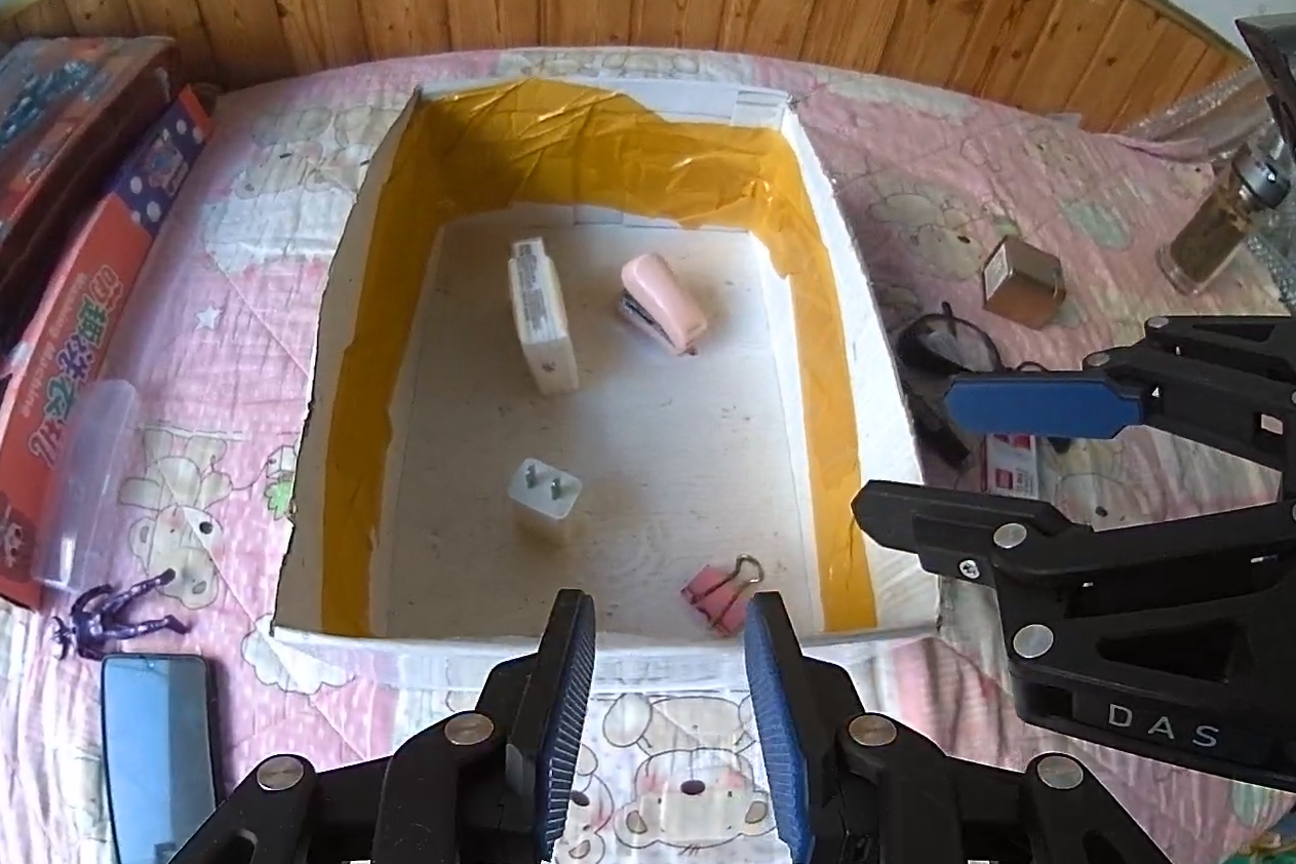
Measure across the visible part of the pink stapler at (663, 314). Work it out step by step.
Physical size ≈ 6.4 cm
Edges: (626, 262), (691, 352)
Size in the image = √((691 − 626)² + (352 − 262)²) = 111 px
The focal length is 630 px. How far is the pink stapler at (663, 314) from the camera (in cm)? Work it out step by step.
Depth = focal length × physical size / size in the image = 630 × 6.4 / 111 = 36.3 cm
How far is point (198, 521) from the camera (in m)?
0.30
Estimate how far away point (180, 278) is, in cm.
37.2
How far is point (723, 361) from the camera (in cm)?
37.7
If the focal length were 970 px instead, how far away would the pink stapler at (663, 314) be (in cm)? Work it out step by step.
Depth = focal length × physical size / size in the image = 970 × 6.4 / 111 = 55.9 cm
